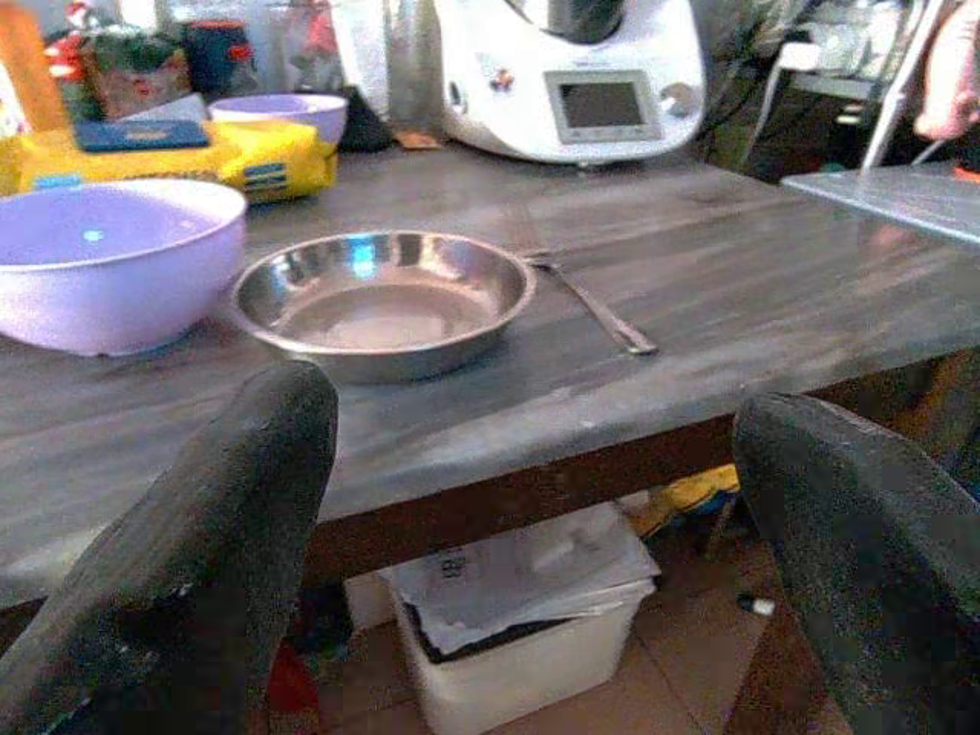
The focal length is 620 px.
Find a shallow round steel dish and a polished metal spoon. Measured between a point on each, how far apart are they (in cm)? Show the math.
Shallow round steel dish: at (383, 307), depth ~ 35.4 cm
Polished metal spoon: at (617, 328), depth ~ 34.8 cm
Gap in the image plane ~ 13.3 cm
Depth gap = 35.4 - 34.8 = 0.6 cm
Total distance = sqrt(gap in the image plane**2 + depth gap**2) = sqrt(13.3**2 + 0.6**2) = 13.3 cm
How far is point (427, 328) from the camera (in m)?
0.342
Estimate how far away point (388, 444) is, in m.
0.261
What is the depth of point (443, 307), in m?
0.358
